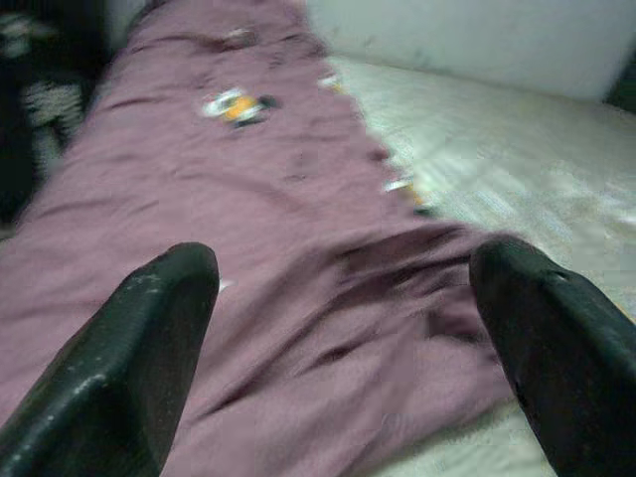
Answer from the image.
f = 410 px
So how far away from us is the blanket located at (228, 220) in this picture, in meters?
It's about 0.401 m away.
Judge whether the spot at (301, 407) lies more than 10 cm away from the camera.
Yes
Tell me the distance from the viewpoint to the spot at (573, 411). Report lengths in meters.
Its depth is about 0.065 m.
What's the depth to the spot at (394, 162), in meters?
That's 0.661 m.
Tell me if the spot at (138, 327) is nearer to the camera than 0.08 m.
Yes
